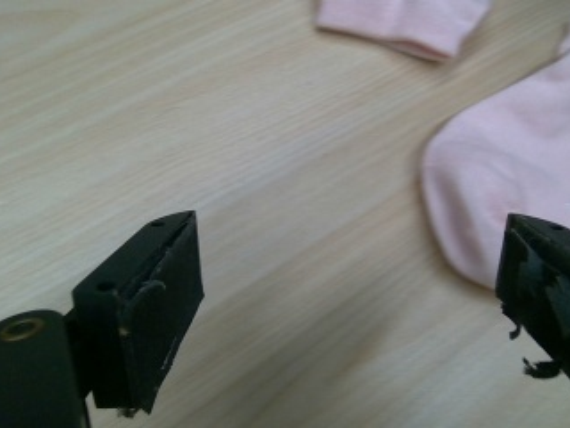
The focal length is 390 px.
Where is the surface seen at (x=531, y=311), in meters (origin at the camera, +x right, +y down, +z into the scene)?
(0.053, 0.021, 0.079)

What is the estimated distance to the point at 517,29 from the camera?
0.188 m

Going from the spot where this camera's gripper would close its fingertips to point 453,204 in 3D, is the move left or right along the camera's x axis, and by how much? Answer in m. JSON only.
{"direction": "right", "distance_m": 0.042}

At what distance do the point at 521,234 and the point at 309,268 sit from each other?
2.75 inches

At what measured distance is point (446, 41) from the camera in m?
0.161

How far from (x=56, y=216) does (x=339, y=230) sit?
0.096 m

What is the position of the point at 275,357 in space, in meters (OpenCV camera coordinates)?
(-0.003, 0.046, 0.123)

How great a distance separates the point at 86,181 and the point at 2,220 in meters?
0.027

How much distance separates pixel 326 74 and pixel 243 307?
0.338ft

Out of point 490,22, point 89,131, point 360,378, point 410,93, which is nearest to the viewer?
point 360,378

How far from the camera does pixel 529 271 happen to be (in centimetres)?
7.9

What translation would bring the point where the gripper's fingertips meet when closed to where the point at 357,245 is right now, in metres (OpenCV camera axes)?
(0.008, 0.004, 0.026)

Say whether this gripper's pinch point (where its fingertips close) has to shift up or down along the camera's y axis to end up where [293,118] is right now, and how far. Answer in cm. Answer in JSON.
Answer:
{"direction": "up", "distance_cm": 4.6}

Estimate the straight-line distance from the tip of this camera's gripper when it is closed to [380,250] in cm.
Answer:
3.1

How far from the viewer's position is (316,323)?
12.8cm

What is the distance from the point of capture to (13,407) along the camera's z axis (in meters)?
0.049

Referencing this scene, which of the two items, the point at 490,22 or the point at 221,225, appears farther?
the point at 490,22

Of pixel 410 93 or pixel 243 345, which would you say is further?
pixel 410 93

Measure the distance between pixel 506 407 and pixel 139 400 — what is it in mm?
117

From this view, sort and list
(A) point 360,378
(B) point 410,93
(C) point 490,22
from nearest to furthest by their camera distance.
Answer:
(A) point 360,378 → (B) point 410,93 → (C) point 490,22

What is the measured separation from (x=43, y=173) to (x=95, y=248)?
0.110ft

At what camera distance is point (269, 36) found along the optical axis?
0.556 ft

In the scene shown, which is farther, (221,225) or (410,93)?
(410,93)

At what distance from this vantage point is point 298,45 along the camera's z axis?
16.9 cm

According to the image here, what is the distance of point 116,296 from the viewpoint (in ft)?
0.207

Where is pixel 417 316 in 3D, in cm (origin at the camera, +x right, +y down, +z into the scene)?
(4.6, 3.6, 13.1)

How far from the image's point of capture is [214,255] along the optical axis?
0.133 meters
